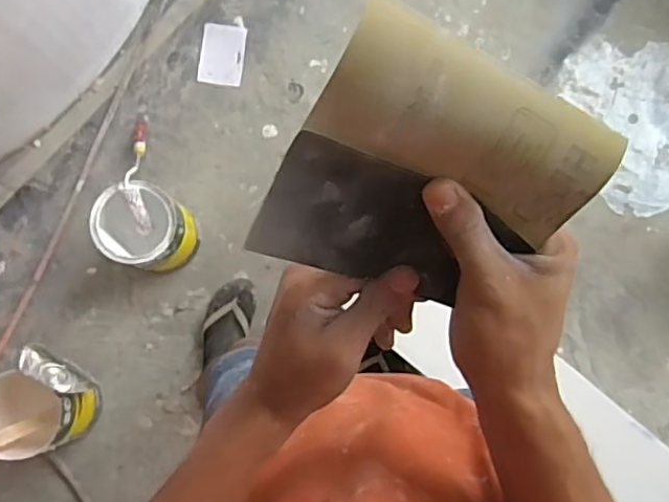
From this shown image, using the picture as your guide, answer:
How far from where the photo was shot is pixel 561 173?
0.282m

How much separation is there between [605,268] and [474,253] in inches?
50.70

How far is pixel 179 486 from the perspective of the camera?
1.233ft

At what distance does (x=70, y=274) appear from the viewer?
1.490 metres

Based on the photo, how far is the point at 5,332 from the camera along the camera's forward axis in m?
1.477

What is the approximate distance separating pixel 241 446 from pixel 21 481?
52.02 inches

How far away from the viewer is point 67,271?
4.888 ft

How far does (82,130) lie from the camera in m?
1.523

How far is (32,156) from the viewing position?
59.92 inches

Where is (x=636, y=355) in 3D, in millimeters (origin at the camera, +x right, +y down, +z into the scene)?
(742, 257, 1401)

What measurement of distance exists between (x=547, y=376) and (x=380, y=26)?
20.9 cm

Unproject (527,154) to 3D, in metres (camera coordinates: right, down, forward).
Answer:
(0.092, -0.045, 0.278)

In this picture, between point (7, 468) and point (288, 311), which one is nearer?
point (288, 311)

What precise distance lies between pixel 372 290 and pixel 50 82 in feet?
4.308

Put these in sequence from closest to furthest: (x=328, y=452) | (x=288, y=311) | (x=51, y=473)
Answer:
(x=288, y=311), (x=328, y=452), (x=51, y=473)

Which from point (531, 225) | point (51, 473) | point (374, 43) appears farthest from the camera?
point (51, 473)

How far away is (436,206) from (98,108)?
4.591 ft

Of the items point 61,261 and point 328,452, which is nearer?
point 328,452

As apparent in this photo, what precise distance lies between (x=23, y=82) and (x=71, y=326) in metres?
0.538

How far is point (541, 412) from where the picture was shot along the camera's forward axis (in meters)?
0.328

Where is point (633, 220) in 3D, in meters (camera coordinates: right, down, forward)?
(0.760, -0.076, 1.456)

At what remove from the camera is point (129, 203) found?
128.5 centimetres

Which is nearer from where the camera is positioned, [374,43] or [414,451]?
[374,43]
